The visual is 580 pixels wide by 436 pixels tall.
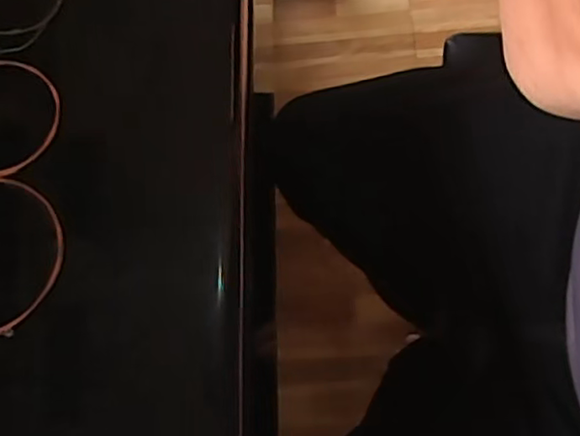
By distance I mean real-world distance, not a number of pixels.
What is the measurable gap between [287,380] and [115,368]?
0.321 m

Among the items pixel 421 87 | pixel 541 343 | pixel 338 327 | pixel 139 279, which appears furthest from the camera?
pixel 139 279

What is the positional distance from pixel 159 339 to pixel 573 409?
84.3 centimetres

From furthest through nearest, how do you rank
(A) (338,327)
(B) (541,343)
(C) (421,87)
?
(A) (338,327)
(C) (421,87)
(B) (541,343)

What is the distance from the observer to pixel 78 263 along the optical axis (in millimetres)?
1092

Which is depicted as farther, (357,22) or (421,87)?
(357,22)

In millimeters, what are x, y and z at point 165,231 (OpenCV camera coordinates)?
(-220, 22, 1124)

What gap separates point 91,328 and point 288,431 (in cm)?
39.1

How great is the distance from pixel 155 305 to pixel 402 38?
68.3cm

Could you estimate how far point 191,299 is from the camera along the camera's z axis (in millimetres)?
1163

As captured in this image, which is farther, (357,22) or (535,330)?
(357,22)

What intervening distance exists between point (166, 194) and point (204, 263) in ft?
0.470

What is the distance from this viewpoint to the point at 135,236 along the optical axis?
3.645ft

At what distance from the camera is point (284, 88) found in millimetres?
1198

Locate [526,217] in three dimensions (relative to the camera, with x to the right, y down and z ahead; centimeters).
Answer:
(17.6, 0.0, 46.6)

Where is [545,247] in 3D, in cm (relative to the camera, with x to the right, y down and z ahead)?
(18.6, 2.1, 45.8)

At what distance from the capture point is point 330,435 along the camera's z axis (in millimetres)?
1050

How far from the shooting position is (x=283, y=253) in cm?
114.9

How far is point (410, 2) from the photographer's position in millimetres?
1216

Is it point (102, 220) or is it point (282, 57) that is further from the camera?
point (282, 57)

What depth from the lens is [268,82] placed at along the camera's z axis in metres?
1.198

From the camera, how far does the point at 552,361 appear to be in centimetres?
46.5

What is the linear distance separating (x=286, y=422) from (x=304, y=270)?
9.85 inches
